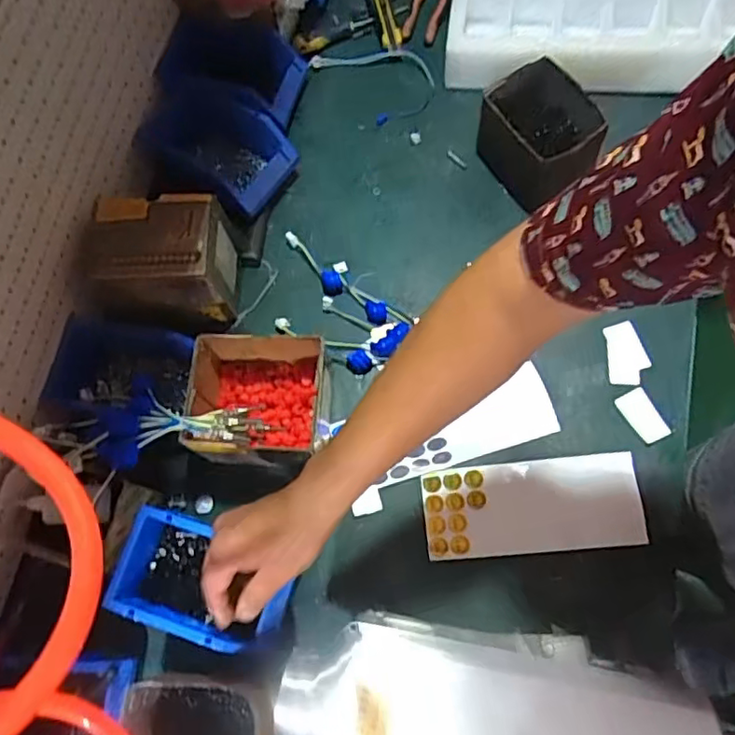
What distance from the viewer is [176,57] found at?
883 millimetres

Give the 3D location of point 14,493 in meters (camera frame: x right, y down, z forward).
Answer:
(-0.397, 0.145, 0.647)

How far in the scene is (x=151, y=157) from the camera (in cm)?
79.5

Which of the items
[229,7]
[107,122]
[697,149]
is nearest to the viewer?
[697,149]

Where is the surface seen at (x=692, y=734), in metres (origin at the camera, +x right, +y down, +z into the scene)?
(0.242, 0.274, 0.418)

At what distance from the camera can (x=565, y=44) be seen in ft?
2.89

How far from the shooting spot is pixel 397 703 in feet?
1.43

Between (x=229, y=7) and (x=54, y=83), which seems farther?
(x=229, y=7)

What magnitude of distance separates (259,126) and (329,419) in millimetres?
408

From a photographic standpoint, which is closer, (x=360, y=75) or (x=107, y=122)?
(x=107, y=122)

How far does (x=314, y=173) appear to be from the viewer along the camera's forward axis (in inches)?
34.61

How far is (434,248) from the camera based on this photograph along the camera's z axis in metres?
0.82

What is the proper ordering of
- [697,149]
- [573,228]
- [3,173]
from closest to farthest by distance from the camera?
1. [697,149]
2. [573,228]
3. [3,173]

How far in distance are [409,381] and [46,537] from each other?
489 millimetres

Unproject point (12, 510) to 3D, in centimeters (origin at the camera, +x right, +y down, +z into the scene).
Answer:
(-39.8, 16.3, 64.3)

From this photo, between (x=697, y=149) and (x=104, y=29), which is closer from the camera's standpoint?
(x=697, y=149)

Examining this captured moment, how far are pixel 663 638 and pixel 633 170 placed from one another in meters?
0.54

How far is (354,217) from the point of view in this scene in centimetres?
84.6

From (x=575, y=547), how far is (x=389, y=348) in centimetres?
31.8

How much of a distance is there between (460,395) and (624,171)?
0.20 m

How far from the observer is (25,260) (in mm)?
645

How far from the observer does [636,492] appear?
0.67 metres

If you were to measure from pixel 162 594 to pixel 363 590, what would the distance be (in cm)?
23.0
